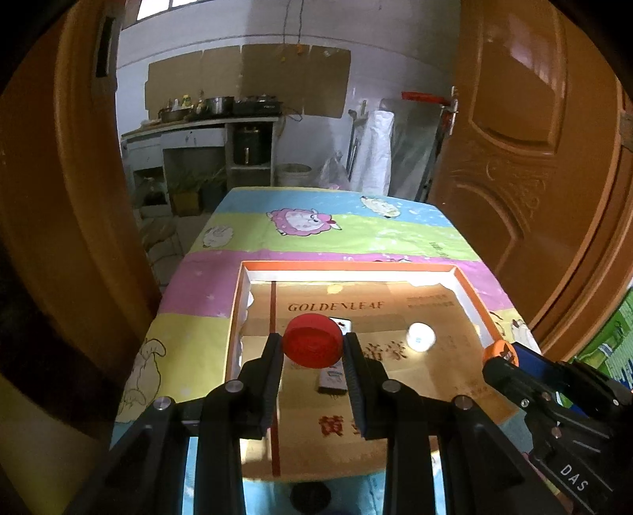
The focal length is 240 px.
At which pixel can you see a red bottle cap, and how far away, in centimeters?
(312, 340), 11.1 centimeters

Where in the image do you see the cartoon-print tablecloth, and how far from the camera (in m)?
(336, 233), 0.409 m

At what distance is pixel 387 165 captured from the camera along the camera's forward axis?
1.330 m

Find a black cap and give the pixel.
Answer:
(311,495)

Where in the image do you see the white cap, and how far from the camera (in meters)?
(421, 337), 0.233 meters

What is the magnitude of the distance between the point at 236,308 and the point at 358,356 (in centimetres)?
16.5

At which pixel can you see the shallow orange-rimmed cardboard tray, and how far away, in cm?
(348, 265), 29.7 cm

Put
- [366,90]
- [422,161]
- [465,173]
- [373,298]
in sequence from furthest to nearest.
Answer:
[366,90] → [422,161] → [465,173] → [373,298]

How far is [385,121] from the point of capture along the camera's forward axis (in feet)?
3.751

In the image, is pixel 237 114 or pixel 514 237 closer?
pixel 514 237

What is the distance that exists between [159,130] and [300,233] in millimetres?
1604

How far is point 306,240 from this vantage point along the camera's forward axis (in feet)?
1.266

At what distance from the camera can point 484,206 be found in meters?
0.678

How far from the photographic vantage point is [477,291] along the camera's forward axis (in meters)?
0.331

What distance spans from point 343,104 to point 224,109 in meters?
0.988

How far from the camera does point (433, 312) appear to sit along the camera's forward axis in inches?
10.97

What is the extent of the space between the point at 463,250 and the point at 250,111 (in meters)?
1.486

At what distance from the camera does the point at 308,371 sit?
0.691 feet

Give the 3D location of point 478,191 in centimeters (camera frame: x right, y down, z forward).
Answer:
(60.6, -31.2, 70.2)

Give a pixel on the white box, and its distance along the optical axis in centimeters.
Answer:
(334,376), 19.6 centimeters

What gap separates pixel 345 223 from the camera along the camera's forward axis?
438 millimetres

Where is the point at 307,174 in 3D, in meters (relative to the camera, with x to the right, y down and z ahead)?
(-0.045, -0.802, 1.787)

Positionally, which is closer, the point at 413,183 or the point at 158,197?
the point at 413,183
